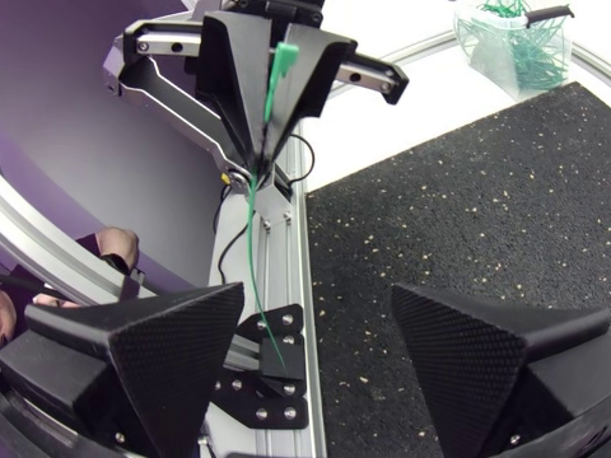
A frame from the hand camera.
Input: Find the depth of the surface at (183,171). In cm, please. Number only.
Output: 188.9
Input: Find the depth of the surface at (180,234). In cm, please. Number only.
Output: 164.2
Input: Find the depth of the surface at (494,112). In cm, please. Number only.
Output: 38.6
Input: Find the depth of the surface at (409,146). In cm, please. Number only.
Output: 46.3
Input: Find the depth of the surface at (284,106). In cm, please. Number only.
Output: 9.1
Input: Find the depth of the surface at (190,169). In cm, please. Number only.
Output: 197.3
